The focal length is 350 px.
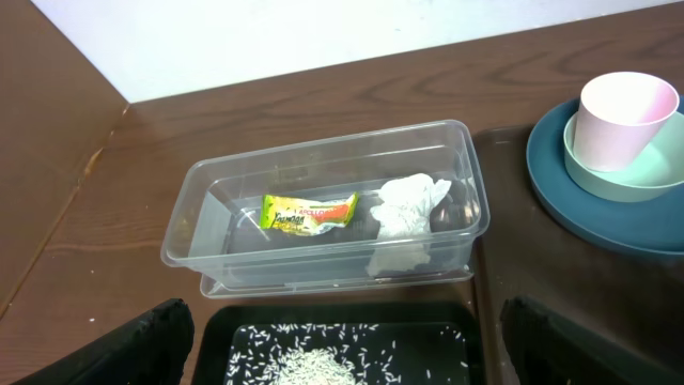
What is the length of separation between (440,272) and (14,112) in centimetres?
66.4

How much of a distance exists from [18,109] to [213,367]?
518 millimetres

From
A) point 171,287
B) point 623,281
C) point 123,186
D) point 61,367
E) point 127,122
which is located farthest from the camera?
point 127,122

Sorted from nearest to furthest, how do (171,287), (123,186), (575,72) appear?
(171,287) < (575,72) < (123,186)

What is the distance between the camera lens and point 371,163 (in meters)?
0.404

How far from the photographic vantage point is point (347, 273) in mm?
370

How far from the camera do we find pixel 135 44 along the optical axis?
2.045 feet

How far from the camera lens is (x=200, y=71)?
66.3 cm

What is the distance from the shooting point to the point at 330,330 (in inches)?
14.18

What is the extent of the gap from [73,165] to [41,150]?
5.5 centimetres

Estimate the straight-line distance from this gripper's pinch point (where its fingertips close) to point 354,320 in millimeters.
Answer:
282

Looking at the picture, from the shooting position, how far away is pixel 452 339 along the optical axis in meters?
0.328

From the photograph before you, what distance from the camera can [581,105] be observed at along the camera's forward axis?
0.336 meters

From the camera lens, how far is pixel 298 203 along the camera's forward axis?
0.433 m

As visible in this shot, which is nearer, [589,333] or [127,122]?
[589,333]

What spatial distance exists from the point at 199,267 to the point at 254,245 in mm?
92

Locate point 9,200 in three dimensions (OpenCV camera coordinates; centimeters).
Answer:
(-50.2, 1.1, 51.4)

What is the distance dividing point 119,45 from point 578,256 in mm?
780

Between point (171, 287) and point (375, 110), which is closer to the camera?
point (171, 287)

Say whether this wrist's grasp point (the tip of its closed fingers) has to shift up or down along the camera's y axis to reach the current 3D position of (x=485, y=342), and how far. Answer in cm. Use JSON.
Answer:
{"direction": "down", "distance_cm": 10.2}

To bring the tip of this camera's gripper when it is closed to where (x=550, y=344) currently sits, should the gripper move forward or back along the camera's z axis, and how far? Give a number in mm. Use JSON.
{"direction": "back", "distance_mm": 21}

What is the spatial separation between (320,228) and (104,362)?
1.148 feet

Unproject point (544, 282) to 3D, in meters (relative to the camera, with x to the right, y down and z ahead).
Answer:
(0.196, 0.088, 0.338)

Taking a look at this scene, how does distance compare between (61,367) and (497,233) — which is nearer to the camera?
(61,367)

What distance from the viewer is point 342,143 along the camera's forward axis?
380 mm

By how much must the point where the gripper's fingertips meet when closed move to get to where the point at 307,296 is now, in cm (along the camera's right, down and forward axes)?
(-4.1, 8.3, 29.5)

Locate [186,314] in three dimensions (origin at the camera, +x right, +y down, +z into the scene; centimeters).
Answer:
(-4.4, 3.4, 9.6)
